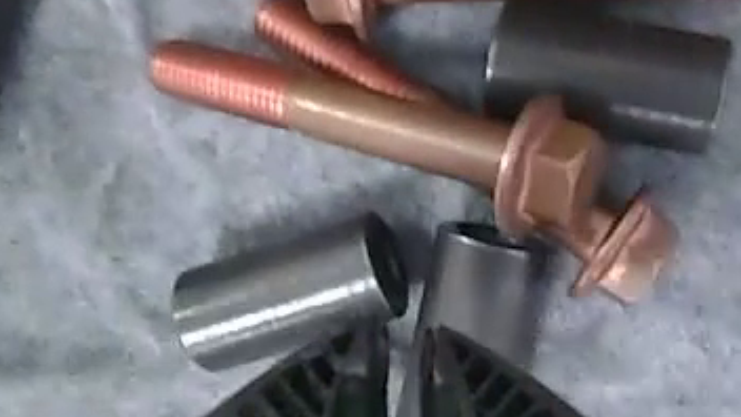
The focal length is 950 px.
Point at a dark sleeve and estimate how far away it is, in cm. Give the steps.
Pixel: (609, 76)
Edges: (488, 45), (721, 95)
Size in the image = sqrt((721 - 488)**2 + (95 - 45)**2) = 238 px
Real size ~ 3.4 cm
Depth = focal length * real size / size in the image = 950 * 3.4 / 238 = 13.6 cm
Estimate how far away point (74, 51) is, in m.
0.167
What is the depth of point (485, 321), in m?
0.149
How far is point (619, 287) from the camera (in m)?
0.143
